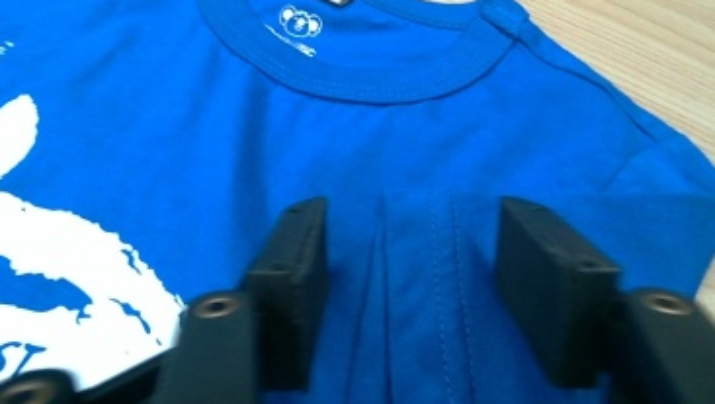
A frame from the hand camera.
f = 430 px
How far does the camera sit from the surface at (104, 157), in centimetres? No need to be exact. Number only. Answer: 13
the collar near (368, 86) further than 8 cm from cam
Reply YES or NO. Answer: YES
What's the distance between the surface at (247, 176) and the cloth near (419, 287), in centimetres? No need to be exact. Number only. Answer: 6
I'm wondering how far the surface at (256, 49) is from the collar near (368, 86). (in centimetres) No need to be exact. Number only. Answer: 4
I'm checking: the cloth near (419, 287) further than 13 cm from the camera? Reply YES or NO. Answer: NO
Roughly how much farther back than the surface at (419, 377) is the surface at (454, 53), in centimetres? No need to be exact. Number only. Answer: 7
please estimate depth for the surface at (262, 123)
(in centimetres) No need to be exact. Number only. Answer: 13
